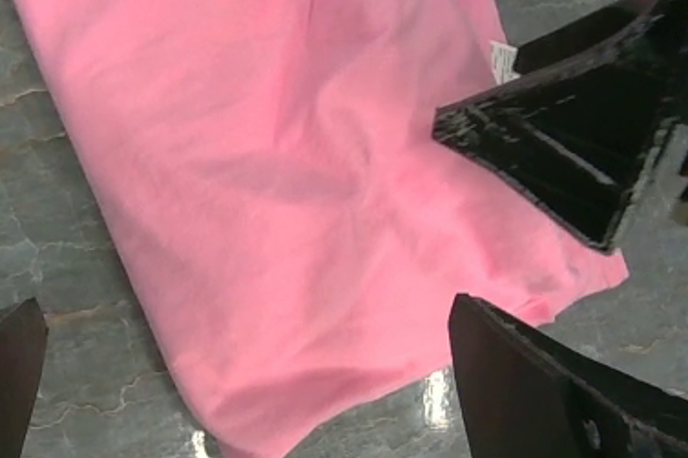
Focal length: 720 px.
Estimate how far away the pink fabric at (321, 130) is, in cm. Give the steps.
Real span ≈ 17.6 cm
Endpoints: (102, 209), (489, 71)
Span in pixels = √((489 - 102)² + (209 - 71)²) = 411 px
Depth = focal length · real span / span in pixels = 720 · 17.6 / 411 = 30.8 cm
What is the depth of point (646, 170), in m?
0.21
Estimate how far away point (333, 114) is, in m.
0.29
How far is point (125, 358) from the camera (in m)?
0.30
